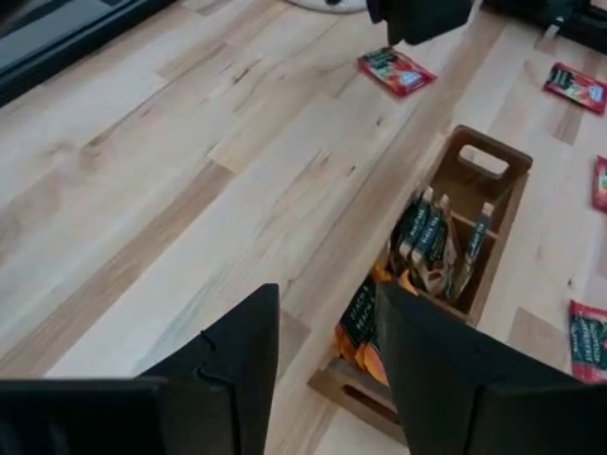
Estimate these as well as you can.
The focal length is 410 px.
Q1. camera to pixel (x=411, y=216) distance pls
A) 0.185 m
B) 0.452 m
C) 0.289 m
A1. C

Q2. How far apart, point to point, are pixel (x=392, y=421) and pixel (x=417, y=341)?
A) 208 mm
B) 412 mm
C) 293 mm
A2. A

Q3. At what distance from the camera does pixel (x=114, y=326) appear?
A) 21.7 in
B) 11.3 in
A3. B

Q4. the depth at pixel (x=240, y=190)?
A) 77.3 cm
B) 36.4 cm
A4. B

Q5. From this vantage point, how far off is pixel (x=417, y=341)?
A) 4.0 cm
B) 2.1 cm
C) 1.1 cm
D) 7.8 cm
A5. D

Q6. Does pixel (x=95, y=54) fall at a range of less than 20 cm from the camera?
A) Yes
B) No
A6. B

